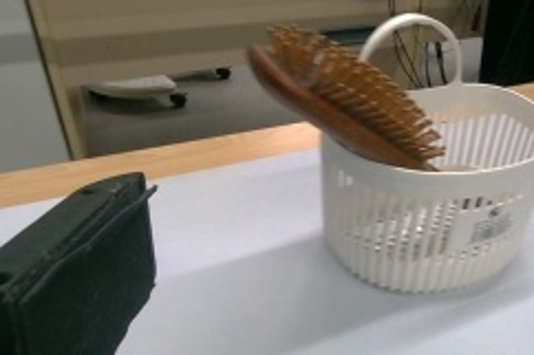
Judging from the image, the brown wooden hairbrush at <329, 87> is about 11.0 cm long.
Of the two, the basket at <422, 228> and the handle at <404, 20>, the one nearest the camera is the basket.
